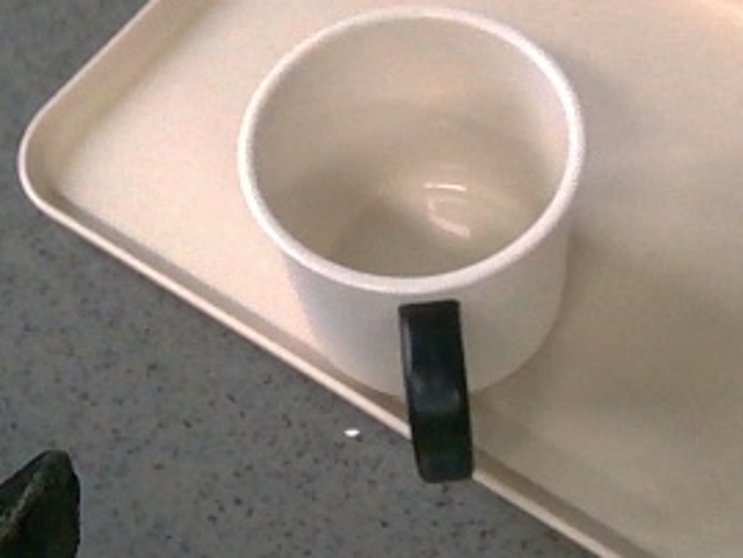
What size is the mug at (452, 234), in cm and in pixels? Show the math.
Real size ≈ 11.1 cm
Opposite edges: (348, 21), (517, 366)
Apparent size = sqrt((517 - 348)^2 + (366 - 21)^2) = 384 px
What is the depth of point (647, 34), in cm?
41.3
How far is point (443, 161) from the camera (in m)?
0.367
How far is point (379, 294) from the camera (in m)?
0.268
